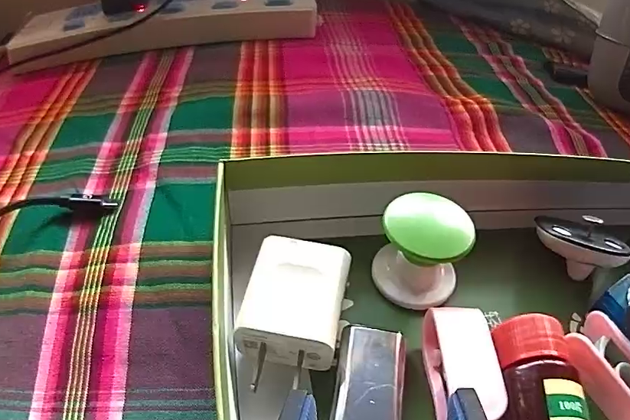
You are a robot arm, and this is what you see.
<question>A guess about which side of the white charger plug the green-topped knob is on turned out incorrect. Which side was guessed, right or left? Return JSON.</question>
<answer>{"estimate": "left"}</answer>
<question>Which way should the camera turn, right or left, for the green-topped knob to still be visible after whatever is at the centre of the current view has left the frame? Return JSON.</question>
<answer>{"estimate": "right"}</answer>
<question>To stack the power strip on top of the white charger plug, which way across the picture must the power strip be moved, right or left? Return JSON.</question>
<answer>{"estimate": "right"}</answer>
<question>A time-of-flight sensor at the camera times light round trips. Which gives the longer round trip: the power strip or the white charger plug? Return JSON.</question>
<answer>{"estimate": "the power strip"}</answer>
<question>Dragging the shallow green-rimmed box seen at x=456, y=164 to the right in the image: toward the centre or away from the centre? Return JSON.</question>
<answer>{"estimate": "away from the centre"}</answer>
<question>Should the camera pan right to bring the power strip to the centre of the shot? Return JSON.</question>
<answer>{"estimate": "no"}</answer>
